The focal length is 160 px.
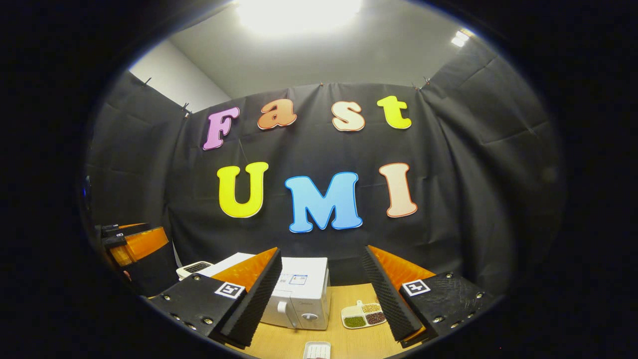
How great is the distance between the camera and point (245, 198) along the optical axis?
2.362 feet

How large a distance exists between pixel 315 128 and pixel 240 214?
619 millimetres

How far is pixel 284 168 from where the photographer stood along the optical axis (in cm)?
75.3

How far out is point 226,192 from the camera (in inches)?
28.38

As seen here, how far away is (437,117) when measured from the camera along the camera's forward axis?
69.7cm

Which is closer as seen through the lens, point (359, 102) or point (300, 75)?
point (359, 102)

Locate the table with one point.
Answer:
[349,339]

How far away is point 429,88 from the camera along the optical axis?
68.8cm

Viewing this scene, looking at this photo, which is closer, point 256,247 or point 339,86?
point 256,247

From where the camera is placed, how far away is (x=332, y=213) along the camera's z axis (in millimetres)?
732

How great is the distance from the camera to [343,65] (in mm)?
1389

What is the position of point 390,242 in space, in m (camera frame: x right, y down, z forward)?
(0.340, 0.328, 0.670)

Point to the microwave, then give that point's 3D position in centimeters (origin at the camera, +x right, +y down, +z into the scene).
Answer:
(298,298), at (-5.3, 31.6, 28.6)

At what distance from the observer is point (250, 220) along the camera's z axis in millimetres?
710

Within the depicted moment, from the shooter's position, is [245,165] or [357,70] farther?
[357,70]

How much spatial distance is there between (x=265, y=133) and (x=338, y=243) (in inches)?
28.59

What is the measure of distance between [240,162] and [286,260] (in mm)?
582

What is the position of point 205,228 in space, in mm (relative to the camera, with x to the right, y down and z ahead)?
(-645, 292, 691)

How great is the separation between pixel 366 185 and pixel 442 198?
435 millimetres
